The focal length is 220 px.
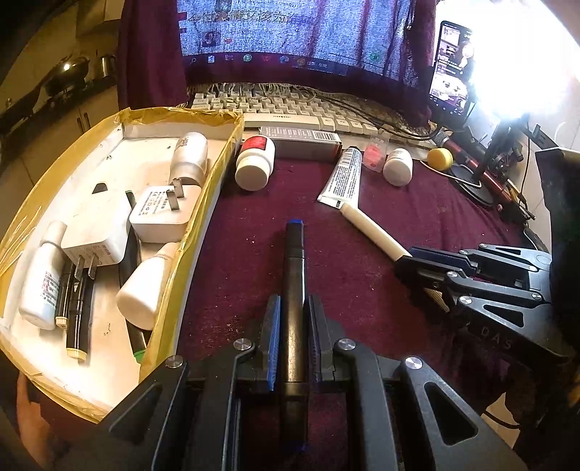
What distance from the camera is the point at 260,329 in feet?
0.302

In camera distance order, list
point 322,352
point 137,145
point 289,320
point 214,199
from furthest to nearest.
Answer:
point 137,145 → point 214,199 → point 289,320 → point 322,352

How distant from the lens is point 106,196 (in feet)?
0.363

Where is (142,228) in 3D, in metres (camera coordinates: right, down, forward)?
(-0.097, -0.011, 0.122)

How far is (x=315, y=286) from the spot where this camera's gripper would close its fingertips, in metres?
0.022

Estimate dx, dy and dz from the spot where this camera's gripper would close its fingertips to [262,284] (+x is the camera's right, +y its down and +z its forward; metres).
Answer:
(-0.017, -0.010, 0.007)

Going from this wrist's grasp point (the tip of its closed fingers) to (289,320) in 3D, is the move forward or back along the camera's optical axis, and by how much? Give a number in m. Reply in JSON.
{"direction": "back", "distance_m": 0.020}

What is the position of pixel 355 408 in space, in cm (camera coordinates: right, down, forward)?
(1.9, 4.8, 5.0)

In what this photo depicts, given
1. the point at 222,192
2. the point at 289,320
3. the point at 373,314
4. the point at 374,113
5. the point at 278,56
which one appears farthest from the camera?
the point at 374,113

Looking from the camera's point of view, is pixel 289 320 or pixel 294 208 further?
pixel 294 208

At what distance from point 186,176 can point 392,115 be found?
1.272 ft

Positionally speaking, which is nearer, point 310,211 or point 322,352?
point 322,352

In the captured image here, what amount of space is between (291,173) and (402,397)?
0.685ft

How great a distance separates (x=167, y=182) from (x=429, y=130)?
1.394 feet

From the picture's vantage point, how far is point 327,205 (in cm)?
19.4

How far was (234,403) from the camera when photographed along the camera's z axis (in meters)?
0.053

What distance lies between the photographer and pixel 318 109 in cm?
29.1

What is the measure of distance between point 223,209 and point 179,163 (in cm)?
5.4

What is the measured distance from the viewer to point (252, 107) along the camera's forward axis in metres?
0.268

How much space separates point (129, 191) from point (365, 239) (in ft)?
0.678

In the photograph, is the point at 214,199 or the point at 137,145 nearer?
the point at 214,199

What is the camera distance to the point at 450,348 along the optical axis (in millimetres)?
118

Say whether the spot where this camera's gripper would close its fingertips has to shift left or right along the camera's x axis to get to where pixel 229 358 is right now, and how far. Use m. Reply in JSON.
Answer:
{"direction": "left", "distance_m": 0.022}

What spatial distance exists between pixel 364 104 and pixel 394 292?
354mm

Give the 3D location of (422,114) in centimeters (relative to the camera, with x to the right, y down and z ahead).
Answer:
(23.2, -23.1, 29.3)

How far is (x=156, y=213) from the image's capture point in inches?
4.92

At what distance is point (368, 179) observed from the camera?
0.235 meters
